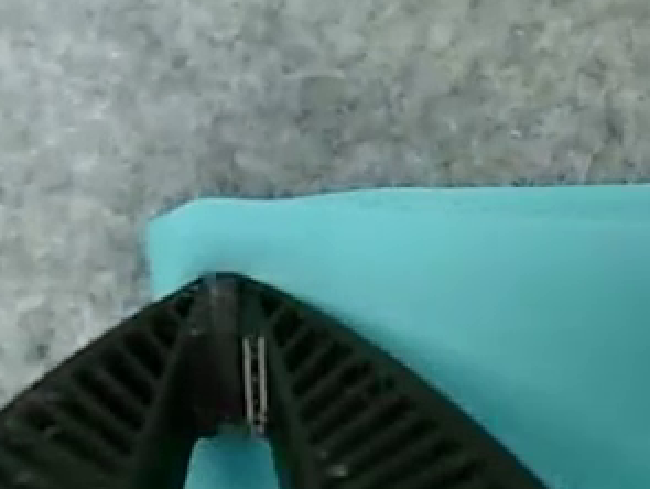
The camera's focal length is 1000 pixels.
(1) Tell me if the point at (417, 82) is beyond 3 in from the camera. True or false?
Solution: True.
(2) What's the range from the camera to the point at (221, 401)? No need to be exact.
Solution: ~5 in.
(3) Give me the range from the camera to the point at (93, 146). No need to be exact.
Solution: ~5 in.
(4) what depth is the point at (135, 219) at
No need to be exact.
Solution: ~5 in.
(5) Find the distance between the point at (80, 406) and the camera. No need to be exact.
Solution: ~4 in.
